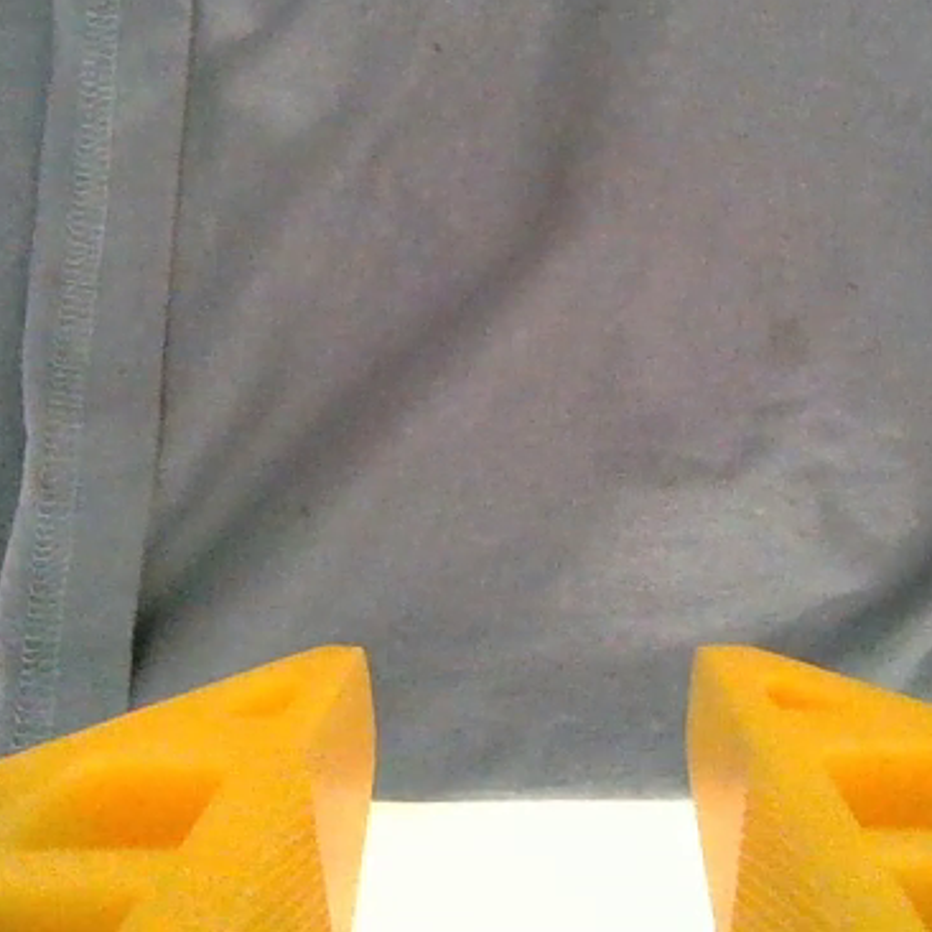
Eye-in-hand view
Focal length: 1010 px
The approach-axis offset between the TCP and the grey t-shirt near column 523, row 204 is 0.143 m.
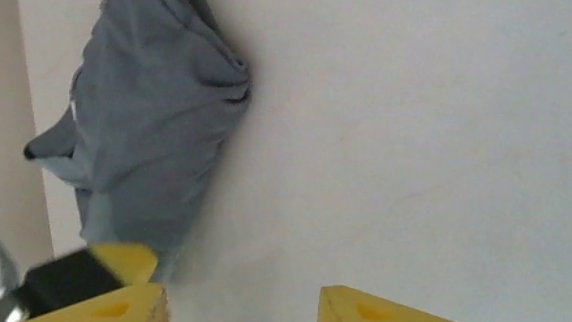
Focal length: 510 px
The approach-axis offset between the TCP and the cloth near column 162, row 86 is 0.213 m.
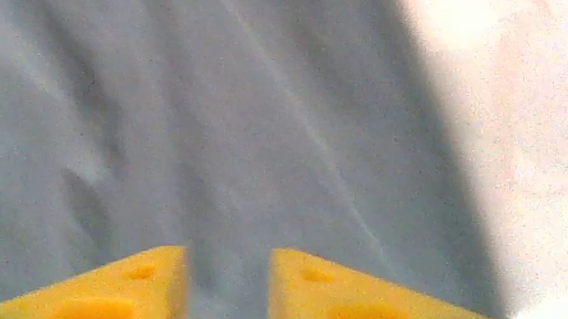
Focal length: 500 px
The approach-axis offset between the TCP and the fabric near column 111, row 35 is 0.189 m.
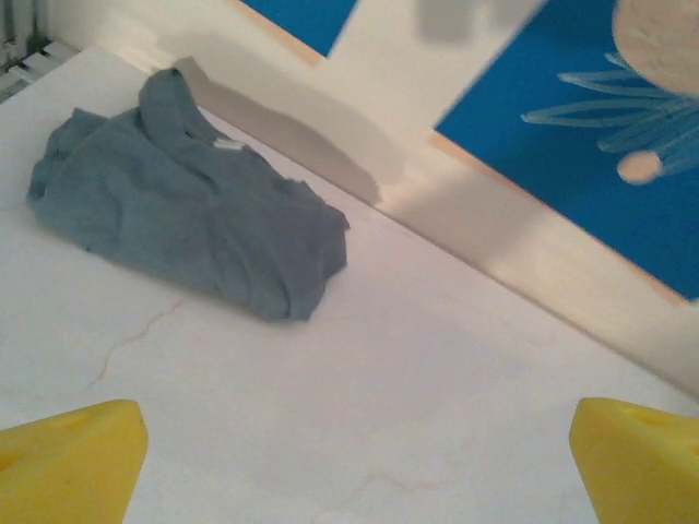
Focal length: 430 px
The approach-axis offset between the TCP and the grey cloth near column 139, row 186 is 0.240 m.
